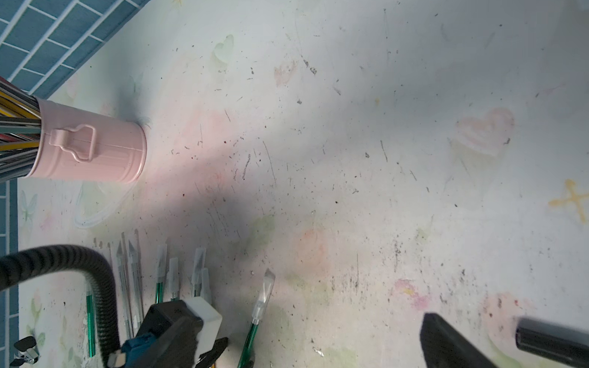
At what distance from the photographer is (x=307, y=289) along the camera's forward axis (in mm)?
249

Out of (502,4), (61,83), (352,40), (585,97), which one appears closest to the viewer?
(585,97)

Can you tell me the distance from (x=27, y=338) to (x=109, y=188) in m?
0.39

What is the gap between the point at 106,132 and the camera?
1.133ft

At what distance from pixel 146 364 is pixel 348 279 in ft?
0.61

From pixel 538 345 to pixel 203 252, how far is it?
319 millimetres

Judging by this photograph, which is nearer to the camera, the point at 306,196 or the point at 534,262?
the point at 534,262

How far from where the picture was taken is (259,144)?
11.39 inches

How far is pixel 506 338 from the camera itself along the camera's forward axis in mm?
171

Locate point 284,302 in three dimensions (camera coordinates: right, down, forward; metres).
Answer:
(-0.010, 0.115, 0.262)

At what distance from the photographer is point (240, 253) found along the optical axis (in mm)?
294

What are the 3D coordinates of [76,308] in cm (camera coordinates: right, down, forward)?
(-39.8, 21.3, 47.0)

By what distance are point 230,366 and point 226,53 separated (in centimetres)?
35.5

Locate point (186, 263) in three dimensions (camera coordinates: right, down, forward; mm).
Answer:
(-142, 99, 337)

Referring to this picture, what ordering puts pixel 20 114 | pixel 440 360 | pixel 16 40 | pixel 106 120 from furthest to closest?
1. pixel 16 40
2. pixel 106 120
3. pixel 20 114
4. pixel 440 360

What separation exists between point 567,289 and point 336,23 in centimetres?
27.0

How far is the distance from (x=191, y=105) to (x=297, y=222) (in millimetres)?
220

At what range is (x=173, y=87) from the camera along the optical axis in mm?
371

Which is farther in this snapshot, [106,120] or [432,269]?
[106,120]

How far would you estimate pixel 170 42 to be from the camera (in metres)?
0.38

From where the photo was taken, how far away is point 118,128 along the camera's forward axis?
14.34 inches

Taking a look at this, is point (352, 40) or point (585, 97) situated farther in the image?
point (352, 40)

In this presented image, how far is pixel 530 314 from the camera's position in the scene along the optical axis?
0.17m
